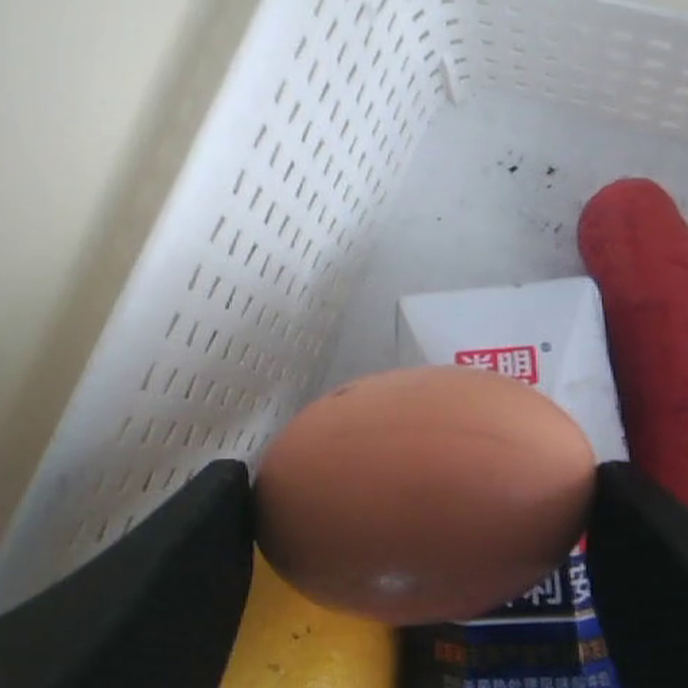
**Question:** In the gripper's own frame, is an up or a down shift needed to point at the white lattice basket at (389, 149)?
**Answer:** Up

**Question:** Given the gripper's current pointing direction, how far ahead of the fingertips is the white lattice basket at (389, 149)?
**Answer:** Approximately 10.0 cm

